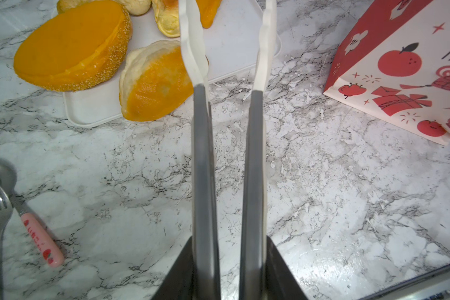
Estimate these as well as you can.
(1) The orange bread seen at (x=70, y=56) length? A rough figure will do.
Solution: 17 cm.
